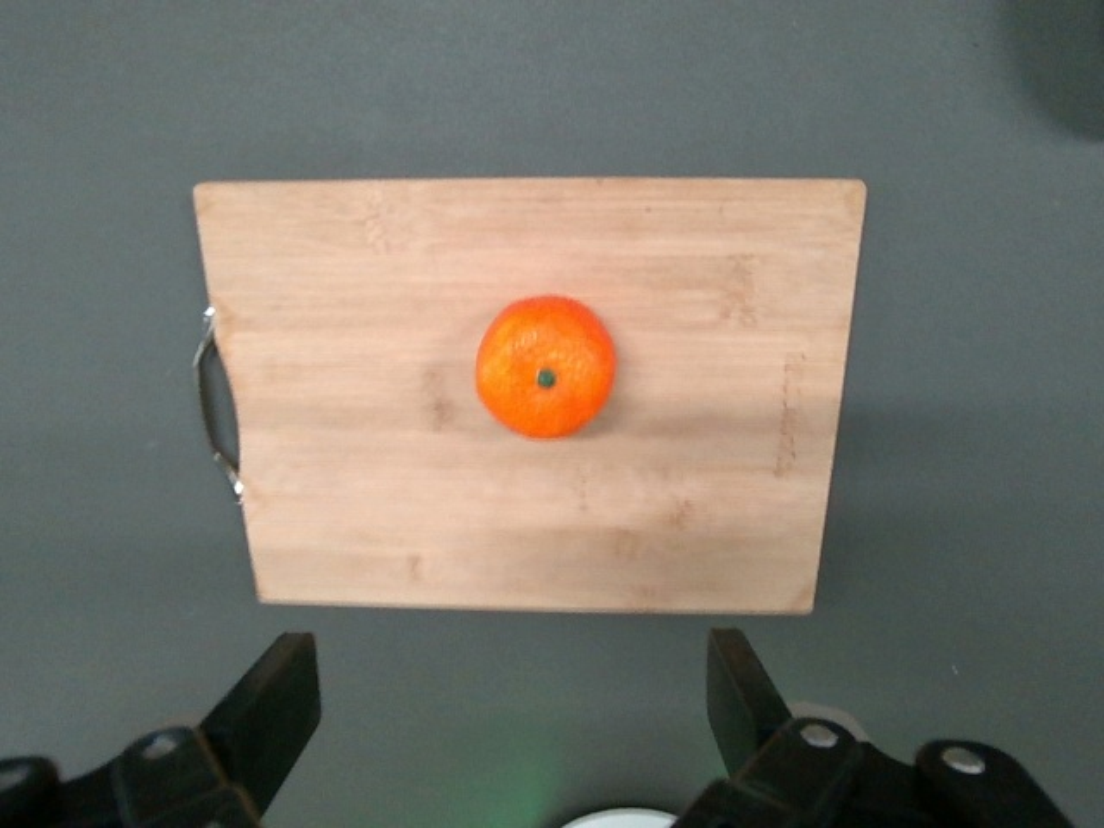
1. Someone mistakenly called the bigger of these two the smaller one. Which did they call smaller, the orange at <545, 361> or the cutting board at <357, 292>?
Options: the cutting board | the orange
the cutting board
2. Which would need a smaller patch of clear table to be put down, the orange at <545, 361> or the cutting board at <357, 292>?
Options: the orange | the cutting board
the orange
